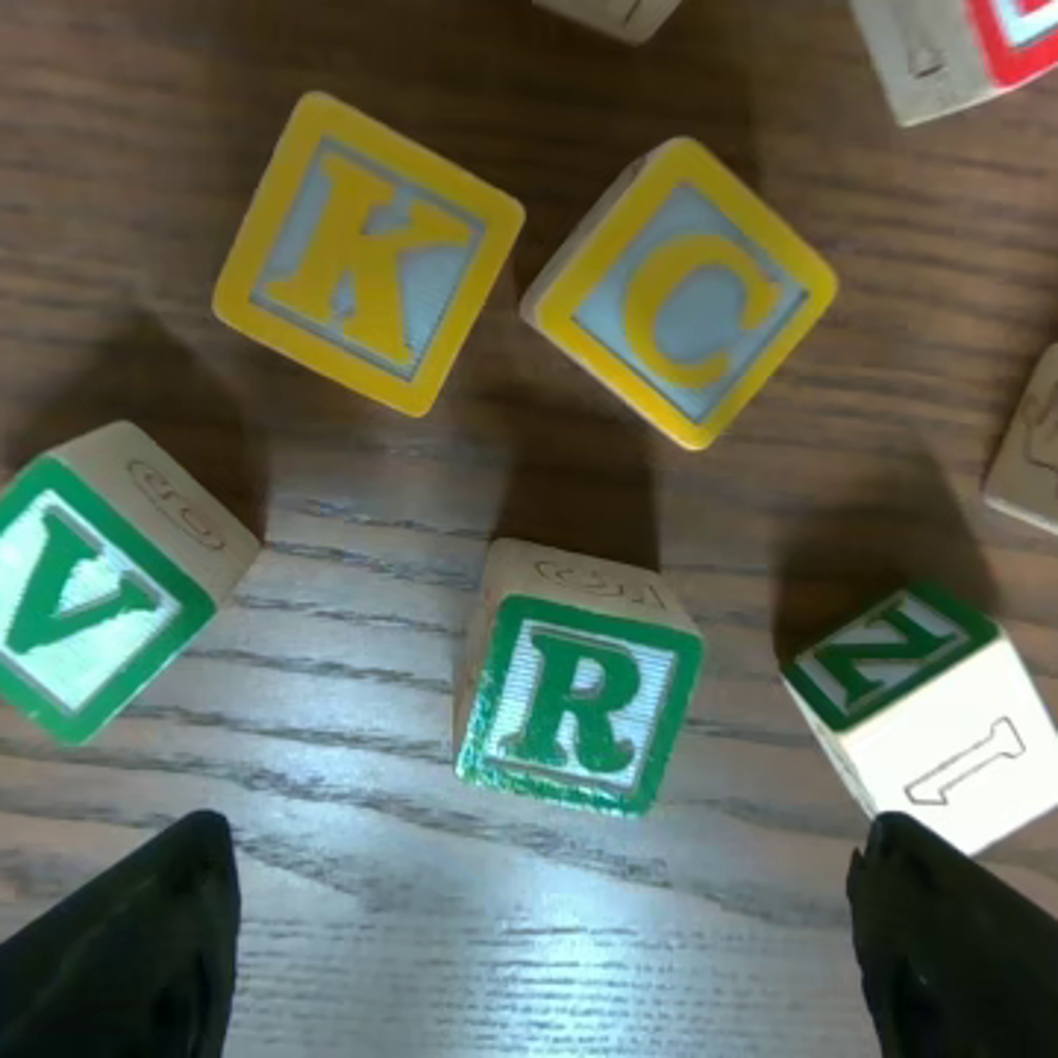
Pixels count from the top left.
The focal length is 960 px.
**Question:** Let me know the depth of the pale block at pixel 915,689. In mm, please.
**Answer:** 139 millimeters.

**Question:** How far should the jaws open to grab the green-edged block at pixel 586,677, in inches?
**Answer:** 1.1 inches.

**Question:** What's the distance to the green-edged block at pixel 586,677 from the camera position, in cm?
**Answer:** 13.4 centimeters.

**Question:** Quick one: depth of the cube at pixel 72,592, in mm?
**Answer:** 124 millimeters.

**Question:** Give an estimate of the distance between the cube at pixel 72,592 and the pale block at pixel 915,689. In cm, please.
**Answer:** 11.8 centimeters.

